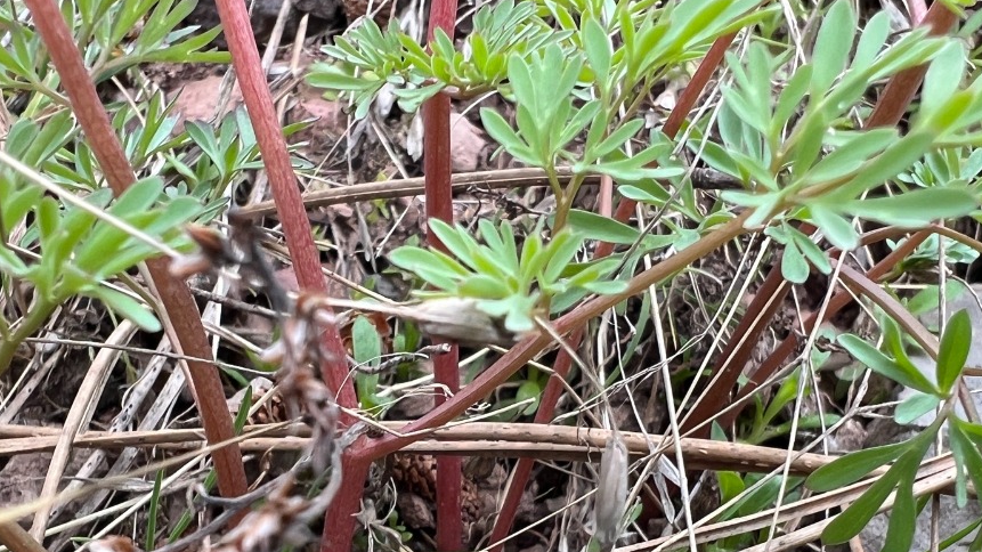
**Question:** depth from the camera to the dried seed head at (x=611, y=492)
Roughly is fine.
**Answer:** About 5 inches.

